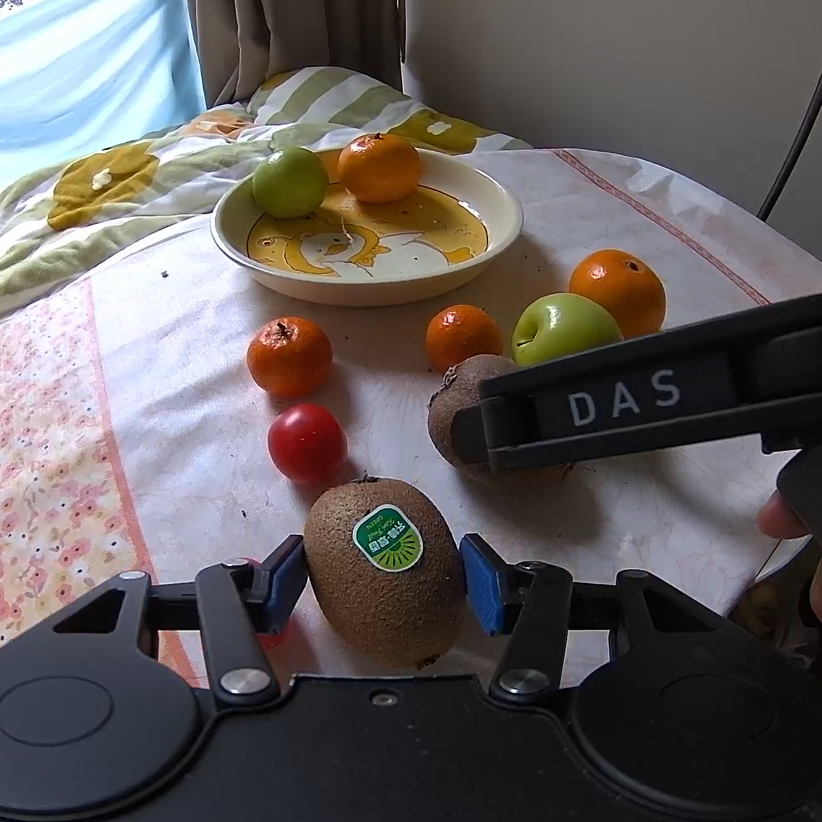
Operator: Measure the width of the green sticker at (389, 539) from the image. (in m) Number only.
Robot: 0.020
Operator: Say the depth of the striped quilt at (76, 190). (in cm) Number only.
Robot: 71.0
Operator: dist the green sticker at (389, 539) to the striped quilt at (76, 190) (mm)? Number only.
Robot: 1007
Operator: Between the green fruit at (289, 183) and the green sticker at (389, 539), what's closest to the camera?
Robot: green sticker
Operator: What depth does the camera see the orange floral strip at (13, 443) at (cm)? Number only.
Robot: 20.8
